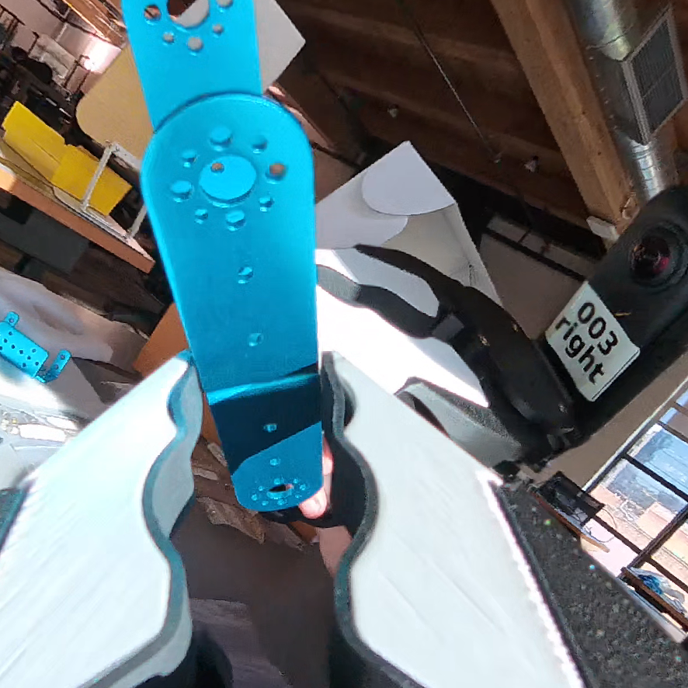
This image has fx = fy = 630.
Query: Is the surface at (99, 81) at a shallower depth than the blue metal U-shaped bracket at (236, 235)?
Result: no
Query: Need depth of the surface at (599, 637) from the camera. In millimeters, please.
Result: approximately 72 millimeters
Query: Estimate the true distance between the surface at (356, 447) and the blue metal U-shaped bracket at (236, 235). In millimeters, please.
Result: approximately 41 millimeters
Query: distance camera the surface at (213, 623)
In millimeters, please.
Result: approximately 336 millimeters
Query: Find out if the surface at (567, 10) is farther than 5000 millimeters from the camera
Result: no
Query: I need to know which is nearer the camera, the surface at (356, 447) or the surface at (607, 597).
Result: the surface at (607, 597)
